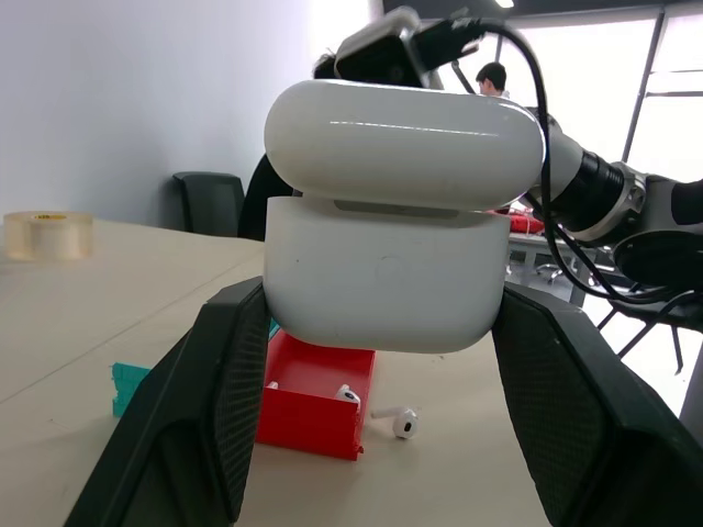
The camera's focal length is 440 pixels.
The estimated distance from the surface at (347, 404) to the surface at (380, 458) is 2.4 inches.
Of the surface at (380, 458) and the surface at (316, 327), the one in front from the camera's view is the surface at (316, 327).
Measured from the camera, the farther of the surface at (700, 221) and the surface at (149, 391) is the surface at (700, 221).
The camera depth at the surface at (683, 281) is 12.4 inches.
The real-world distance between the surface at (700, 221) and the surface at (149, 391) is approximately 14.5 inches.
The distance from the camera to the surface at (278, 114) is 3.1 inches.
The surface at (347, 404) lies at roughly 10.0 inches from the camera.
